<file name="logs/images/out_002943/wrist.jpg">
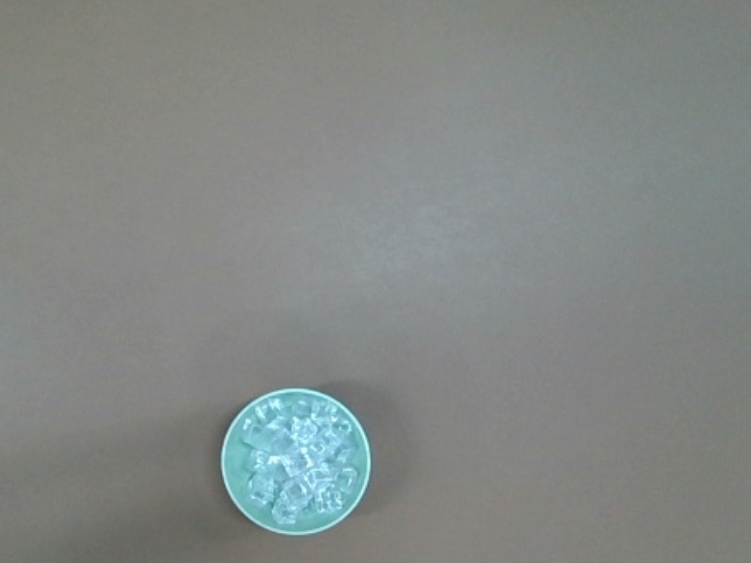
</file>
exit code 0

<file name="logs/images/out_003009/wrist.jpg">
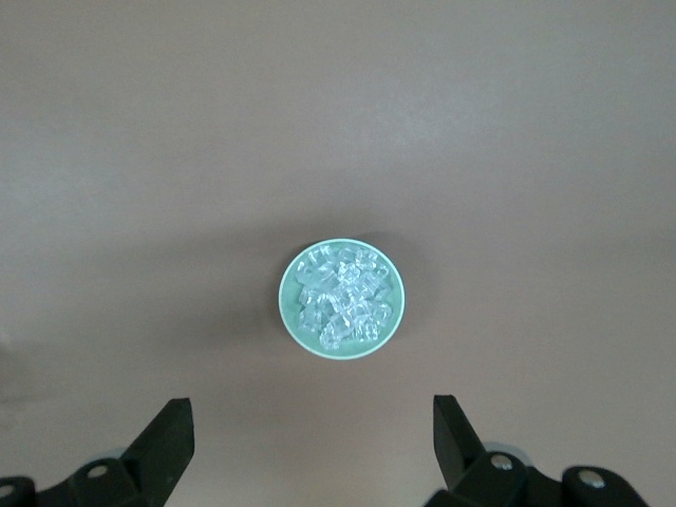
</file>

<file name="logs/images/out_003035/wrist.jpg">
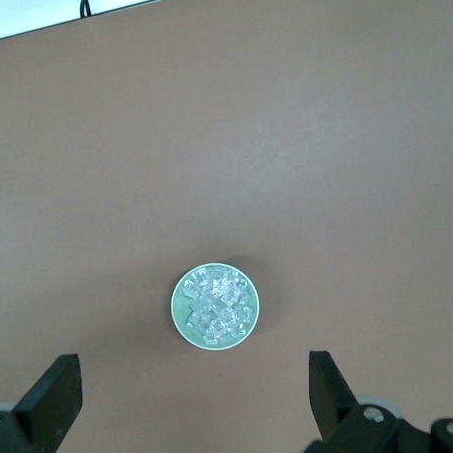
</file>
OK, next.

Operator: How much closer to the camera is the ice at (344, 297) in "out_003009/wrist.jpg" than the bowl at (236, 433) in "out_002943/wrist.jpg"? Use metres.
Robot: 0.133 m.
